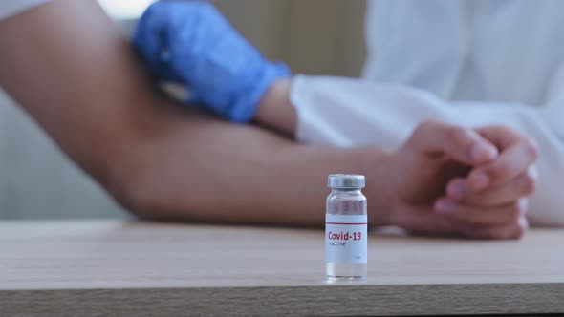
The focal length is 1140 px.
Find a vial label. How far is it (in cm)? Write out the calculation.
Pixel: (346, 239)
Endpoints: (346, 215), (346, 263)
Size in pixels = 263 - 215 = 48 px
True size: about 2.5 cm
Distance = focal length * true size / size in pixels = 1140 * 2.5 / 48 = 59.4 cm
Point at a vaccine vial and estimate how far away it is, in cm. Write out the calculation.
Pixel: (346, 229)
Endpoints: (345, 281), (346, 174)
Size in pixels = sqrt((346 - 345)^2 + (281 - 174)^2) = 107 px
True size: about 5.7 cm
Distance = focal length * true size / size in pixels = 1140 * 5.7 / 107 = 60.7 cm
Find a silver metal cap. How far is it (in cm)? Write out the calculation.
Pixel: (345, 180)
Endpoints: (327, 180), (364, 180)
Size in pixels = 364 - 327 = 37 px
True size: about 2.0 cm
Distance = focal length * true size / size in pixels = 1140 * 2.0 / 37 = 61.6 cm
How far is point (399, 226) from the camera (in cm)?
85.7
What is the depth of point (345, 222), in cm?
59.9
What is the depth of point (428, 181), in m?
0.831
